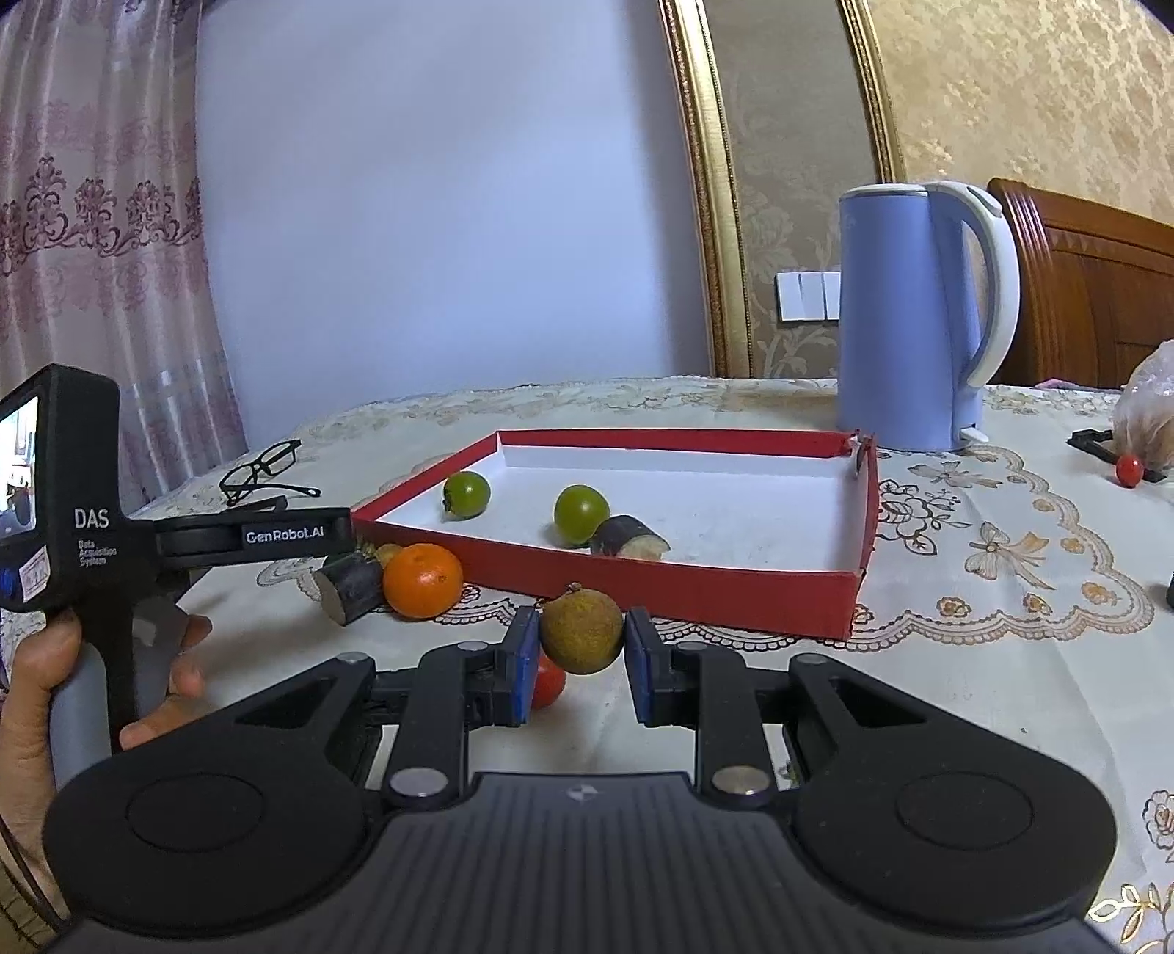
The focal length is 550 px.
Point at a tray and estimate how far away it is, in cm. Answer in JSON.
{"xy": [768, 518], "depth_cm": 33.8}
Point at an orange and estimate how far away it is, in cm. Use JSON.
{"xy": [422, 577], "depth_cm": 28.3}
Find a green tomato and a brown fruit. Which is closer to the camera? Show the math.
Green tomato: pixel (580, 508), depth ≈ 33.0 cm
Brown fruit: pixel (580, 627), depth ≈ 13.0 cm
Depths: 13.0 < 33.0
Closer: brown fruit
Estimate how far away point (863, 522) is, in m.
0.28
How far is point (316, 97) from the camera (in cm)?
95.9
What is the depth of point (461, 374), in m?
1.16
